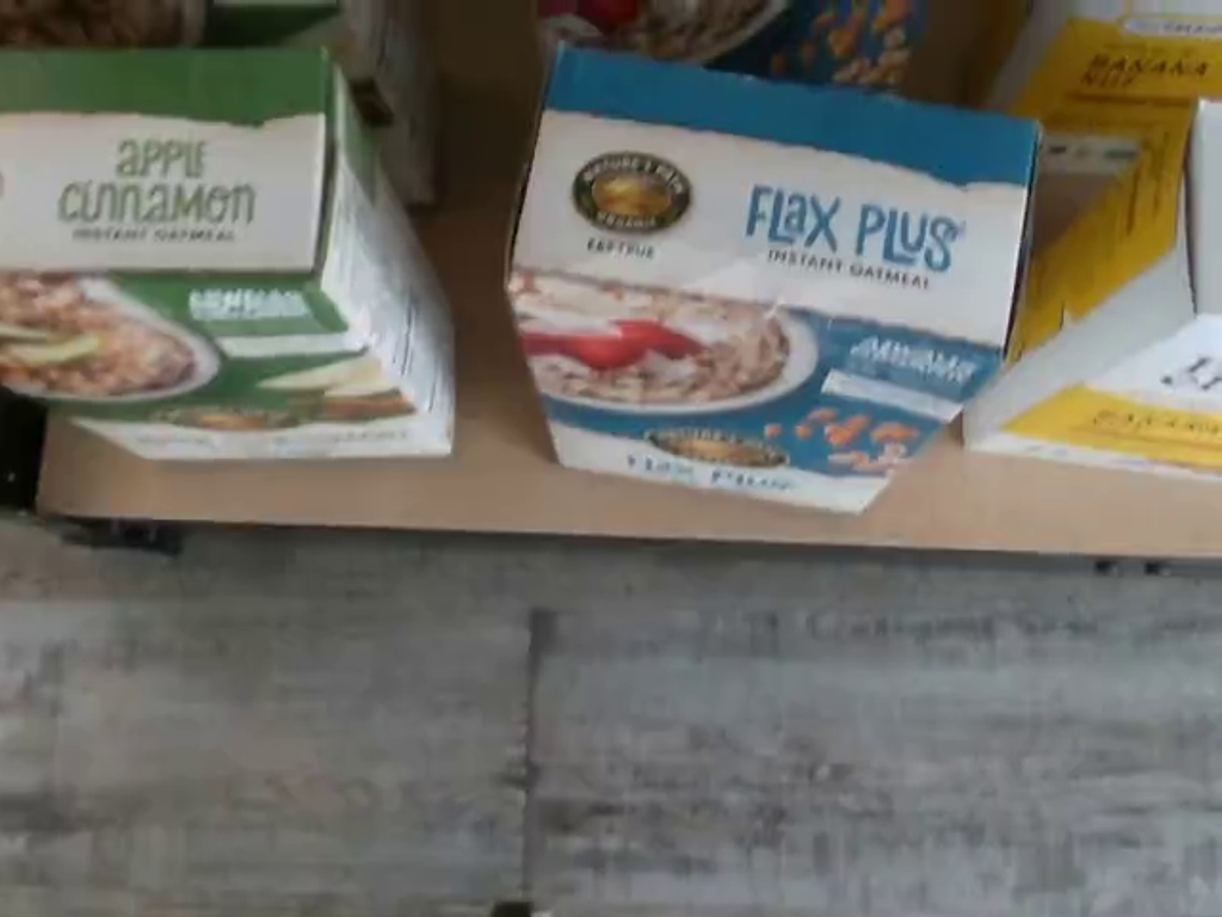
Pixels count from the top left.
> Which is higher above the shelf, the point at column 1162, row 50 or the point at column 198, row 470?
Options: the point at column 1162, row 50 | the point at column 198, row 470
the point at column 1162, row 50
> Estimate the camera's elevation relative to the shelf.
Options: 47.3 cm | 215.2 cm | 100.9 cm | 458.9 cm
47.3 cm
